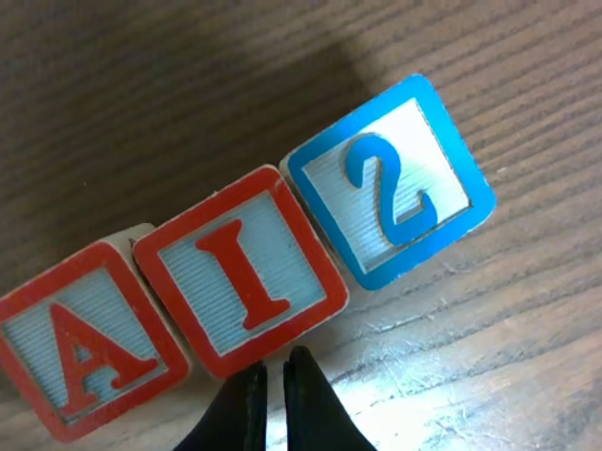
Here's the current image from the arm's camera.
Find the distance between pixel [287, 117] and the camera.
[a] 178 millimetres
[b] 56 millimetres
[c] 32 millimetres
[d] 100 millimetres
d
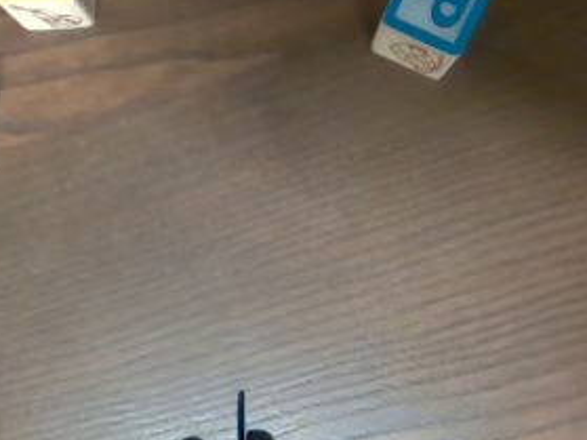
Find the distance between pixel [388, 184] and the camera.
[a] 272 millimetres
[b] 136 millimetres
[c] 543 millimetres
a
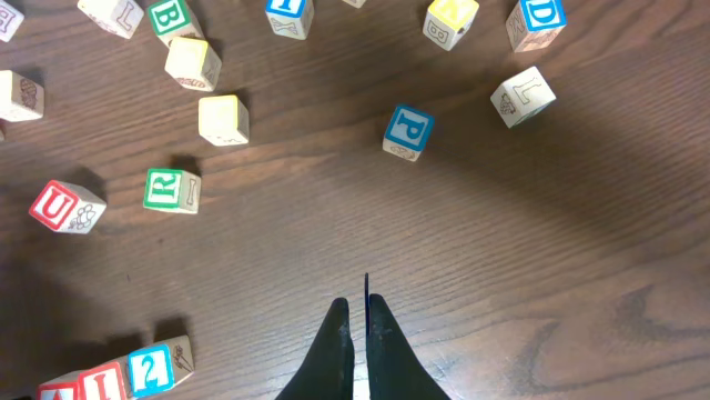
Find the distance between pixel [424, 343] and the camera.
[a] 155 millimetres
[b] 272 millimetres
b
